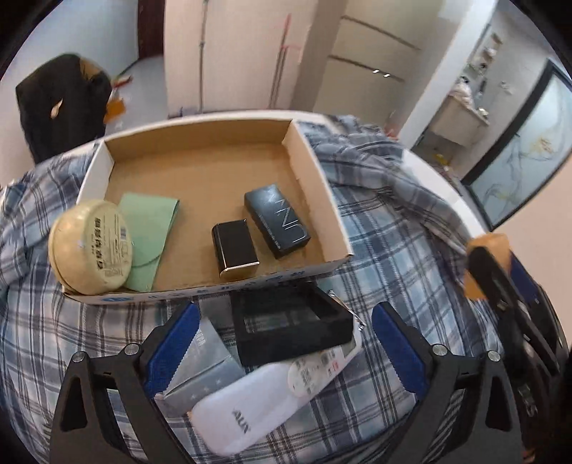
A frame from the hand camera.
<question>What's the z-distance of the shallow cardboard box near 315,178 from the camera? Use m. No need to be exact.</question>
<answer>0.21 m.</answer>
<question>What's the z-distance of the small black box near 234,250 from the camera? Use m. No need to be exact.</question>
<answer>0.16 m.</answer>
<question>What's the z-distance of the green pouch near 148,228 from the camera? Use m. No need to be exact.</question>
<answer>0.17 m.</answer>
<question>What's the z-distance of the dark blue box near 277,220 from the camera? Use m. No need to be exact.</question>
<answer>0.20 m.</answer>
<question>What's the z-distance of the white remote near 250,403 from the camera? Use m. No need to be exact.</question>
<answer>0.09 m.</answer>
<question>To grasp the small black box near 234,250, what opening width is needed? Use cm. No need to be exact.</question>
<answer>3 cm.</answer>
